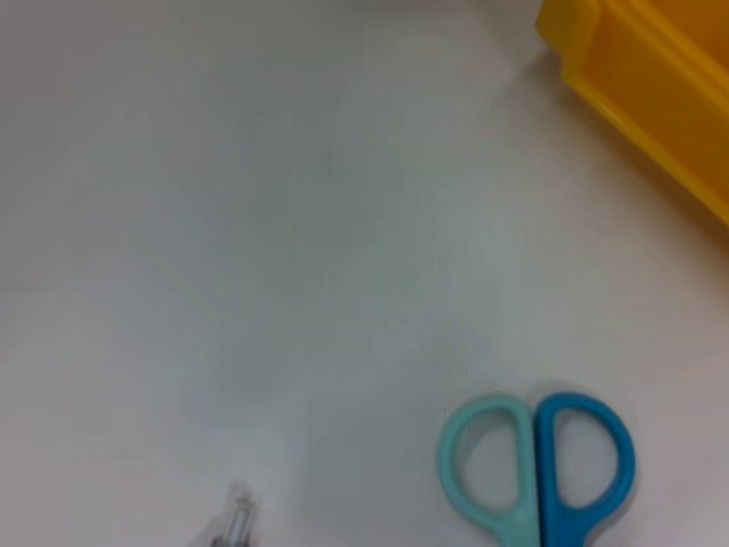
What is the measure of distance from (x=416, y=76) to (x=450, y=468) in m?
0.12

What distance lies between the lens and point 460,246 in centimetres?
20.3

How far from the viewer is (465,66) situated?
212mm

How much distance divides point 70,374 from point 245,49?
0.11m

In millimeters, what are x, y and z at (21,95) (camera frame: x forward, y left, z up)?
(216, 109, 56)

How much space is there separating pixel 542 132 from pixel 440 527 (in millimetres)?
118

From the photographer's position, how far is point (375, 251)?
203 millimetres

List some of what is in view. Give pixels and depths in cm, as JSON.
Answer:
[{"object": "bin", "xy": [649, 79], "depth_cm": 16.1}, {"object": "scissor handles", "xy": [529, 463], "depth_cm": 18.8}]

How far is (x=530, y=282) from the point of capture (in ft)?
0.66

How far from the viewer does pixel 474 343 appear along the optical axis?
7.79 inches

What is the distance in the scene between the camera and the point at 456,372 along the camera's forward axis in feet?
0.65

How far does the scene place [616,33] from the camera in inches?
6.24

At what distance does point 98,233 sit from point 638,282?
15.9 cm

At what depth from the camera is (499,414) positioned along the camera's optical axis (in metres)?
0.19

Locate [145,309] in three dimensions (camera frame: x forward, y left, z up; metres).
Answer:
(0.202, 0.066, -0.010)
